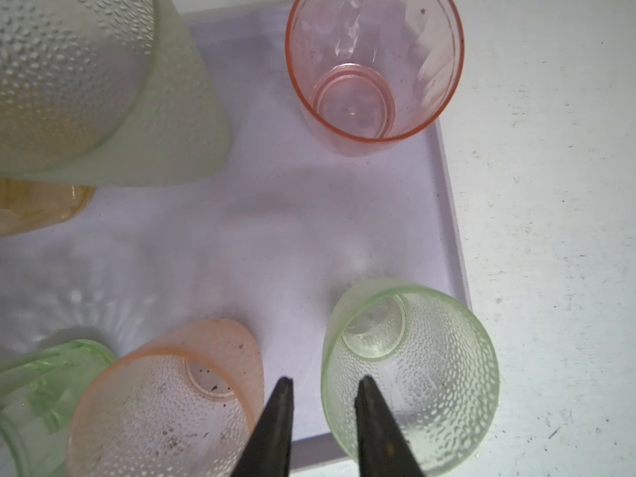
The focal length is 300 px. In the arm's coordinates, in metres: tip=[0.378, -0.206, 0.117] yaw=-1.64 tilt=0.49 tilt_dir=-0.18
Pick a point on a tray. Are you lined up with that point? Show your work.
Tray: at (269, 238)
Where the gripper would land: (312, 308)
Offset right in the image ≈ -0.028 m
Offset up in the image ≈ 0.043 m
Image right, in the arm's axes = (cos(yaw), sin(yaw)) = (cos(-1.64), sin(-1.64)) = (-0.069, -0.998)
Image up, in the arm's axes = (-sin(yaw), cos(yaw)) = (0.998, -0.069)
Move = offset right × image right + offset up × image up = -0.028 × (-0.069, -0.998) + 0.043 × (0.998, -0.069) = (0.045, 0.025) m
New position = tip + move = (0.378, -0.206) + (0.045, 0.025) = (0.423, -0.181) m
Length of the move = √(0.045² + 0.025²) = 0.051 m
Lined up (within 0.02 m)? 0.051 ≥ 0.02, so no
